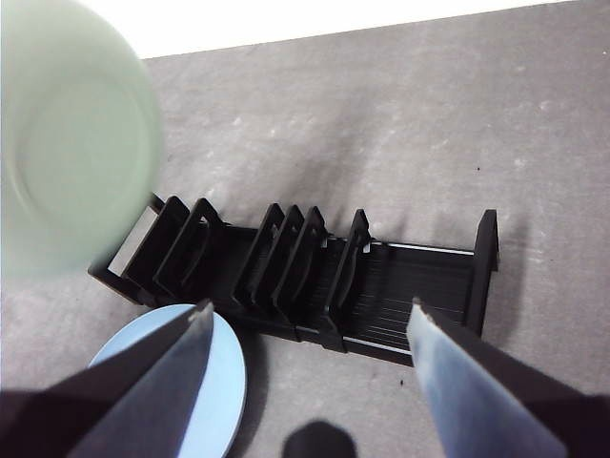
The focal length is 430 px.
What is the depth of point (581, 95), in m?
0.464
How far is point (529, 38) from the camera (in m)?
0.541
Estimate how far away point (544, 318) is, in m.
0.353
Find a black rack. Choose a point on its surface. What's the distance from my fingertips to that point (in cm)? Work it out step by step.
Where the fingertips would meet: pixel (312, 310), depth ≈ 13.4 cm
Black rack: pixel (289, 281), depth ≈ 37.9 cm
Forward = object depth - fingertip depth = 37.9 - 13.4 = 24.5 cm
Right of the fingertips ≈ -2.0 cm
Down from the fingertips ≈ 2.1 cm
Straight-line distance = √(forward² + right² + down²) = √(24.5² + (-2.0)² + 2.1²) = 24.7 cm
